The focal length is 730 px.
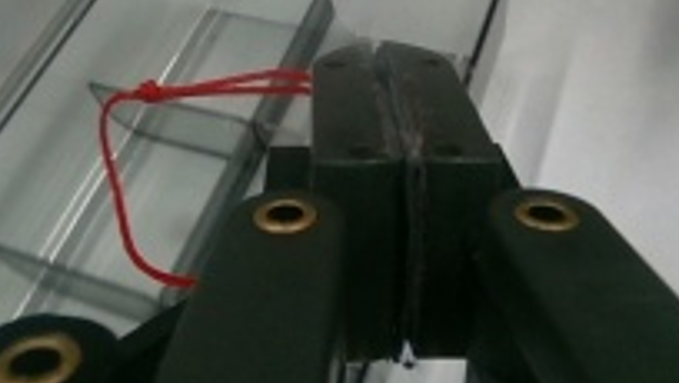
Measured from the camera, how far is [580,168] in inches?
8.64

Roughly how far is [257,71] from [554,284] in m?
0.195

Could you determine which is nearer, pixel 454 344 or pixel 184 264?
pixel 454 344

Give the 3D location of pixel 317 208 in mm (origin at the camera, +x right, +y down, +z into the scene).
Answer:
(-2, 2, 80)

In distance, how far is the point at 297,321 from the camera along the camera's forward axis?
6.4 cm

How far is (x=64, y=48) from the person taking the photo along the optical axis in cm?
21.6

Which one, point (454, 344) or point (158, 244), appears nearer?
point (454, 344)

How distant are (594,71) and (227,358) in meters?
0.207

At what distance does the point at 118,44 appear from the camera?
0.780 ft

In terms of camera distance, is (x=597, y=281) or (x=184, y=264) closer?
(x=597, y=281)

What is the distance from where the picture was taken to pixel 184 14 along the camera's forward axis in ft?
0.873

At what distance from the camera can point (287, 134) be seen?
0.229 meters

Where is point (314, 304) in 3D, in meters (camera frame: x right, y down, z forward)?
(-0.002, 0.010, 0.066)

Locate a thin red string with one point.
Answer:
(118, 181)

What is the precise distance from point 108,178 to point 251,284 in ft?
0.601

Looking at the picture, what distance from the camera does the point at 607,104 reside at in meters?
0.230

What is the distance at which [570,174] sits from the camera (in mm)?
219

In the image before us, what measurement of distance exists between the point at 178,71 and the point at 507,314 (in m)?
0.205
